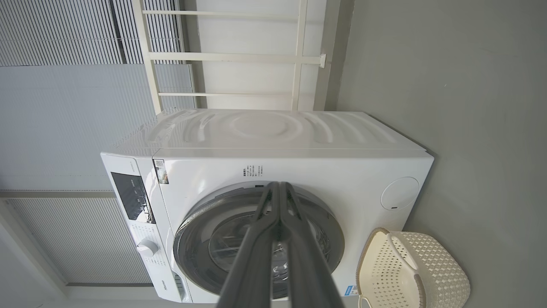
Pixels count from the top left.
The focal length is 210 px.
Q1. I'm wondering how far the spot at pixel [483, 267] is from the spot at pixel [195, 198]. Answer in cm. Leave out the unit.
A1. 61.9

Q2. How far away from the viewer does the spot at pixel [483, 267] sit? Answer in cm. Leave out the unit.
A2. 38.8

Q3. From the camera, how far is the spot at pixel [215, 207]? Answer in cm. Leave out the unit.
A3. 47.3

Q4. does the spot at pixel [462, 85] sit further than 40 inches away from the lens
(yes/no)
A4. No.

